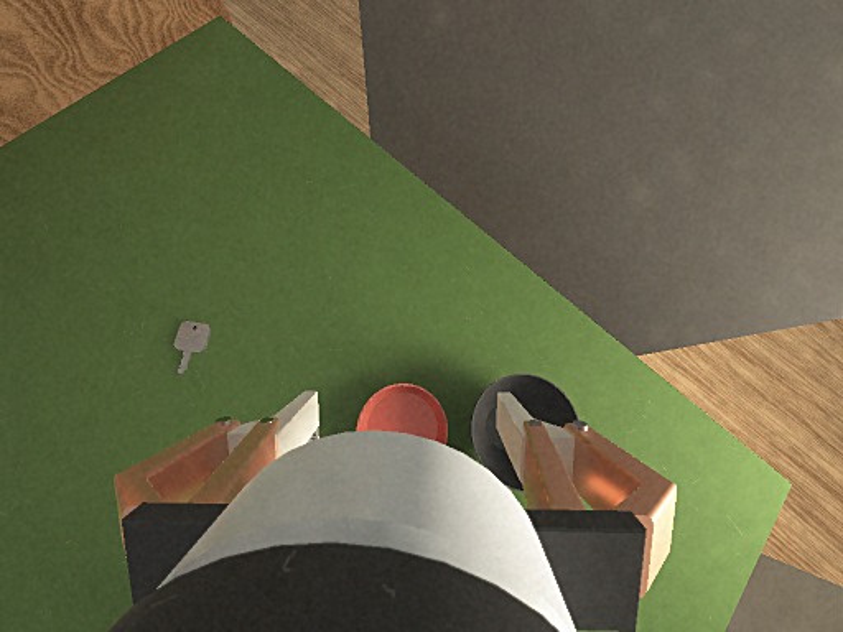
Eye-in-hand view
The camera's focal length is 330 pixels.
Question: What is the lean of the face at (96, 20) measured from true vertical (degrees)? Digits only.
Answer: 0

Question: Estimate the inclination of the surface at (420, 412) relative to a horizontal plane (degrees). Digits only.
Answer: 1

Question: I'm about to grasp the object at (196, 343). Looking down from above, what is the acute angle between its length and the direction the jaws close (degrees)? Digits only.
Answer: 82

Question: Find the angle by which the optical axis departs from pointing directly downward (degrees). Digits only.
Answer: 15

